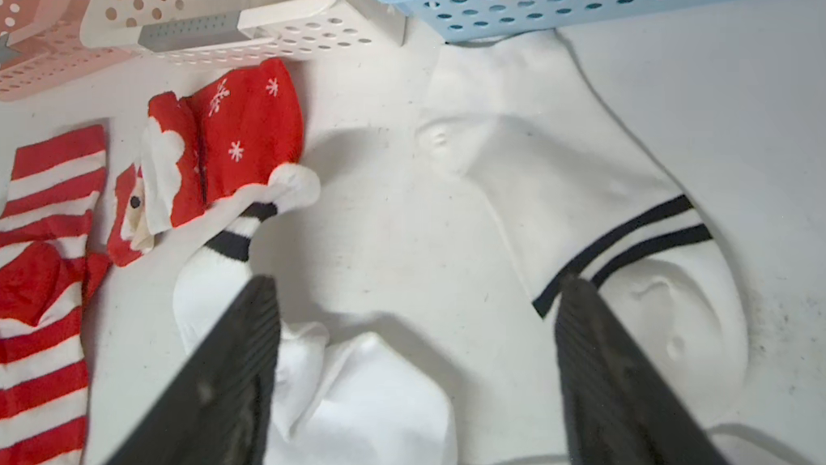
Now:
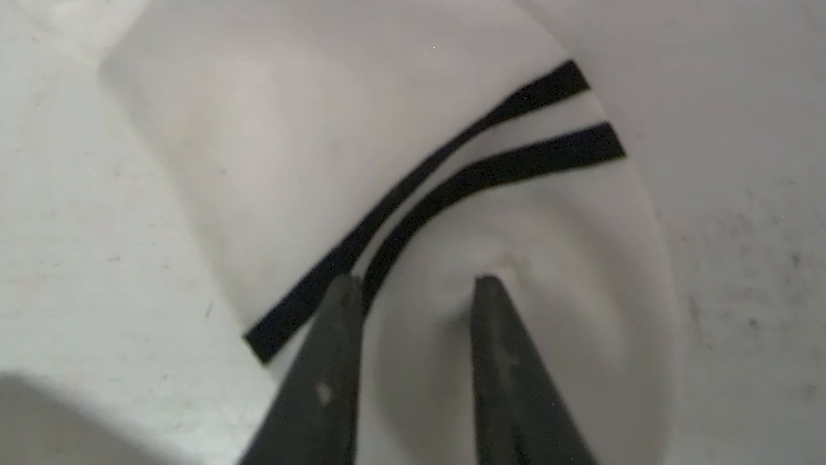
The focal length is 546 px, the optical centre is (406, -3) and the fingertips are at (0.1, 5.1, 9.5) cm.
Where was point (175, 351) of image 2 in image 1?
[468, 314]
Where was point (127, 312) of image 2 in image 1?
[447, 292]
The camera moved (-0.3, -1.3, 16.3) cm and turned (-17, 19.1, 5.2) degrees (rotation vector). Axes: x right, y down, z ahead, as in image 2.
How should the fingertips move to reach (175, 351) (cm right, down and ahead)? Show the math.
Same point in image 1: (468, 314)
Lens distortion: small
Corrected for the turn = (468, 314) rotated by (17, -19.1, -5.2) degrees = (305, 128)
Shift in y = 128 − 351 = -223 px
Pixels from centre = 128 − (-3) = 131 px
Depth = (focal length × move down − pixels from centre × move ahead) ÷ shift = (546 × (-1.3) − 131 × 16.3) ÷ (-223) = (-709.8 − 2135.3) ÷ (-223) = -2845.1 ÷ (-223) = 12.8 cm
Right of the camera ≈ -5.5 cm
Down from the camera ≈ 7.8 cm
Offset = (right, down, depth) − fingertips = (-5.5, 7.8, 12.8) − (0.1, 5.1, 9.5) = (-5.6, 2.7, 3.3) cm
Between the fingers? no
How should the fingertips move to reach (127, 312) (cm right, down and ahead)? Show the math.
Same point in image 1: (447, 292)
Lens distortion: small
Corrected for the turn = (447, 292) rotated by (17, -19.1, -5.2) degrees = (284, 114)
Shift in y = 114 − 312 = -198 px
Pixels from centre = 114 − (-3) = 117 px
Depth = (focal length × move down − pixels from centre × move ahead) ÷ shift = (546 × (-1.3) − 117 × 16.3) ÷ (-198) = (-709.8 − 1907.1) ÷ (-198) = -2616.9 ÷ (-198) = 13.2 cm
Right of the camera ≈ -6.8 cm
Down from the camera ≈ 7.1 cm
Offset = (right, down, depth) − fingertips = (-6.8, 7.1, 13.2) − (0.1, 5.1, 9.5) = (-6.9, 2.0, 3.7) cm
Between the fingers? no
